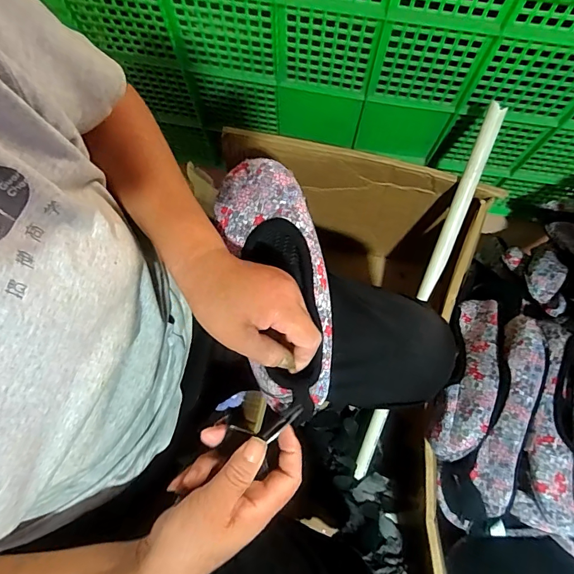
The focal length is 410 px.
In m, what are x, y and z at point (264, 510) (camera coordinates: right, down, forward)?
(-0.016, 0.166, 0.301)

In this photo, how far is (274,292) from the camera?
32.0cm

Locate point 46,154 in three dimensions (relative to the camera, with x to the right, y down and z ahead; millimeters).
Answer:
(-148, -81, 257)

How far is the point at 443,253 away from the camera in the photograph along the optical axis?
0.648 m

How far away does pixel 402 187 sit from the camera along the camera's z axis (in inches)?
26.44

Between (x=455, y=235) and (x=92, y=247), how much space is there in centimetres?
52.3

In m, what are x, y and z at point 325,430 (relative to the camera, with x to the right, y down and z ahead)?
(0.075, 0.278, 0.791)

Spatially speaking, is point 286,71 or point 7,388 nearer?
point 7,388

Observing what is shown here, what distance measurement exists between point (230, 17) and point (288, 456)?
56.4 centimetres

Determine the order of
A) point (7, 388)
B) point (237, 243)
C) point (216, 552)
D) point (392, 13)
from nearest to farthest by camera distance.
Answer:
1. point (7, 388)
2. point (216, 552)
3. point (237, 243)
4. point (392, 13)

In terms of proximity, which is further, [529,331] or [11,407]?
[529,331]

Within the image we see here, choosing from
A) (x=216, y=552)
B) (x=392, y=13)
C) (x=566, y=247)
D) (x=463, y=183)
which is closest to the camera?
(x=216, y=552)

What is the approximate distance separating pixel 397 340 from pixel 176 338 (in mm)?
224

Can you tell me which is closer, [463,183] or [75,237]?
[75,237]

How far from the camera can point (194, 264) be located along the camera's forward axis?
1.100 feet

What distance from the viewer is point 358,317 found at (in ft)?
1.336

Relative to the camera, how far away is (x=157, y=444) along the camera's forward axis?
409mm

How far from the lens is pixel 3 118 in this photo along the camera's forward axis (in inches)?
8.79

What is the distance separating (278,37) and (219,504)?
1.870ft

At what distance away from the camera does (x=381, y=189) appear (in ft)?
2.258

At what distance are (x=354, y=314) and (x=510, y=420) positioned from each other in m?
0.256

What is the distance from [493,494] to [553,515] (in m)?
0.077

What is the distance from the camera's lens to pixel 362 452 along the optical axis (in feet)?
2.431
